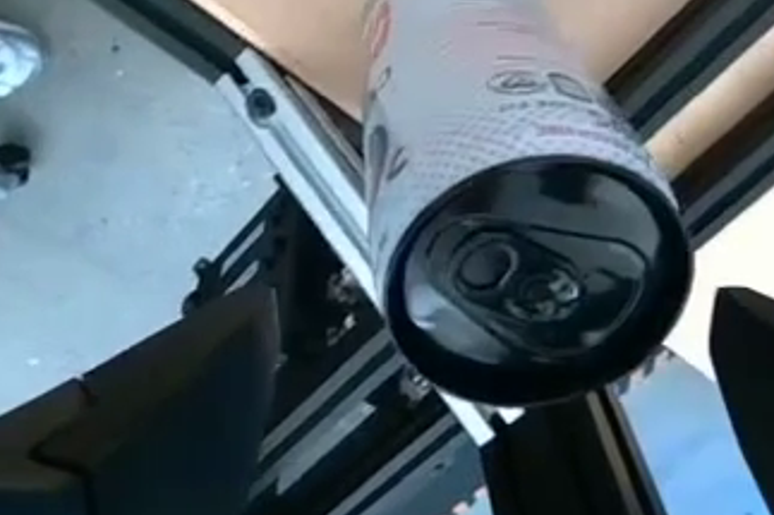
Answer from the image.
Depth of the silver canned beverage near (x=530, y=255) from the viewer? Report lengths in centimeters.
Looks like 13.3 centimeters.

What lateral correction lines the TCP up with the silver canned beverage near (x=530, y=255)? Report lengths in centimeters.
For the silver canned beverage near (x=530, y=255): 0.7 centimeters to the right.

